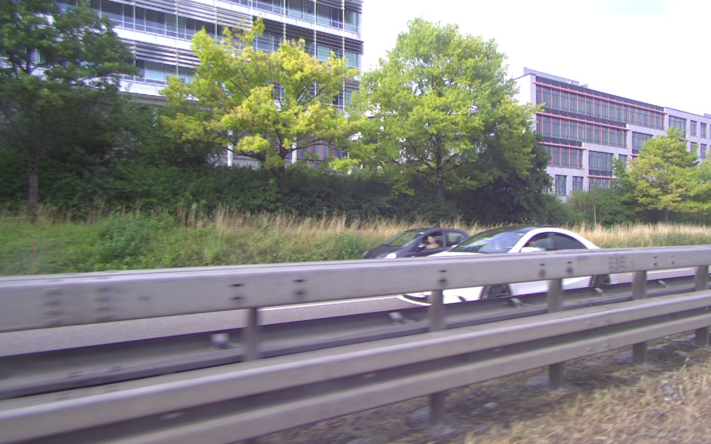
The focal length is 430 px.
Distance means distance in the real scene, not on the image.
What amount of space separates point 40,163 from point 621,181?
154 feet

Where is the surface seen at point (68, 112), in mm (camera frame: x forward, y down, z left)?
(21670, -5211, 14127)

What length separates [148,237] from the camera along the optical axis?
14.4 meters

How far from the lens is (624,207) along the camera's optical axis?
41.6m

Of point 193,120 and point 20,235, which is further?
point 193,120

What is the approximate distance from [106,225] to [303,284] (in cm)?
761

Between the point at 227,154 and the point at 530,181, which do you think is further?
the point at 227,154

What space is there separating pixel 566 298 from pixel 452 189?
92.1 ft

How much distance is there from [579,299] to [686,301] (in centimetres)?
105

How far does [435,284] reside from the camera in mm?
2758

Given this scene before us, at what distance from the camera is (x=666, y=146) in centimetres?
4111

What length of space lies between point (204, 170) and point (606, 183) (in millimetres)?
40646

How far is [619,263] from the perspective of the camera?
3.79 metres

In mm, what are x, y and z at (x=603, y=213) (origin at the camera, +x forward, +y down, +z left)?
(41249, -854, -24437)

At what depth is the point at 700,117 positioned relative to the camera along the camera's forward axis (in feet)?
230

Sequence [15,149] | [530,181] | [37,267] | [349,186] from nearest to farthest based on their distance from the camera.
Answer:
[37,267] < [15,149] < [349,186] < [530,181]

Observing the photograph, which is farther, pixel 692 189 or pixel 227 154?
pixel 692 189

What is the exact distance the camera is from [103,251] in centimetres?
1315

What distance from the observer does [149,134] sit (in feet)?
76.7

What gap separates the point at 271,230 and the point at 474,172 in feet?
55.5

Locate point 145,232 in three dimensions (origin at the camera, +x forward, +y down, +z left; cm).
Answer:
(1443, 33, 691)

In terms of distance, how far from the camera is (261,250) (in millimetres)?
15702

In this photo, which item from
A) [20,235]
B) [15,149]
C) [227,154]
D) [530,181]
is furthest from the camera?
[227,154]
